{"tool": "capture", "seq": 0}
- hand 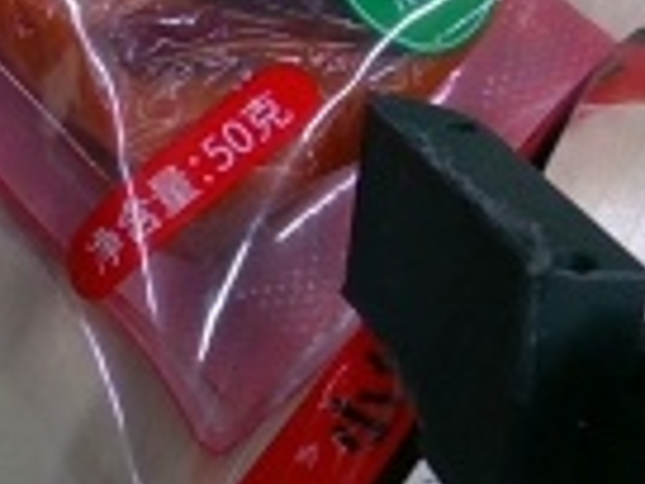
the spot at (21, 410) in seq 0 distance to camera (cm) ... 11
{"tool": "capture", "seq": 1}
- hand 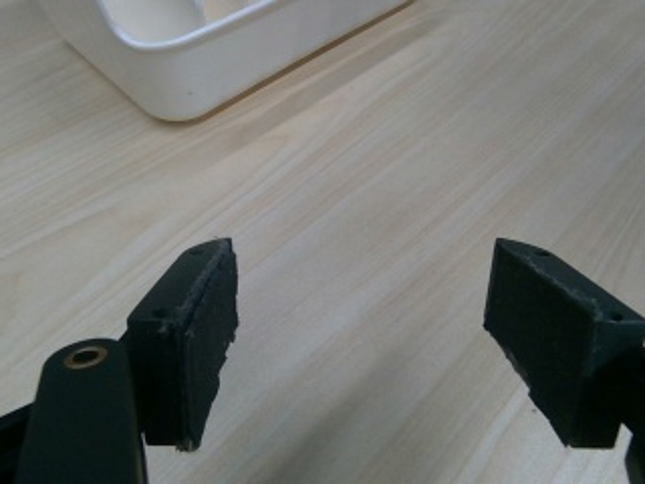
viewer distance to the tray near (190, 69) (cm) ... 19
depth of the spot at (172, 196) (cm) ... 20
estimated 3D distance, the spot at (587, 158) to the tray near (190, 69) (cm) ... 20
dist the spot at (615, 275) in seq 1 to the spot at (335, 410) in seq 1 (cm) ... 13
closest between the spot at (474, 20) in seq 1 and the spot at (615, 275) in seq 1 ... spot at (615, 275) in seq 1
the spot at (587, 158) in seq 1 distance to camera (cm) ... 22
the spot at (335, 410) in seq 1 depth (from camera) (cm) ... 15
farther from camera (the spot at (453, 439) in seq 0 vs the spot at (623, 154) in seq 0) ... spot at (623, 154) in seq 0
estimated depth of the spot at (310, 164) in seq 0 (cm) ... 9
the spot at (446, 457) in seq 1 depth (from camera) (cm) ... 14
